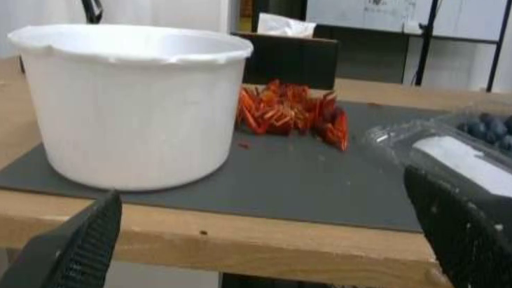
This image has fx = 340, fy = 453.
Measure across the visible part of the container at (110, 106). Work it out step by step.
True size ≈ 17.6 cm
Edge pixels: (33, 103), (235, 113)
Apparent size = √((235 − 33)² + (113 − 103)²) = 202 px
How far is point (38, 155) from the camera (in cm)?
34.2
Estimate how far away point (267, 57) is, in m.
0.710
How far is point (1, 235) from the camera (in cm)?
25.8
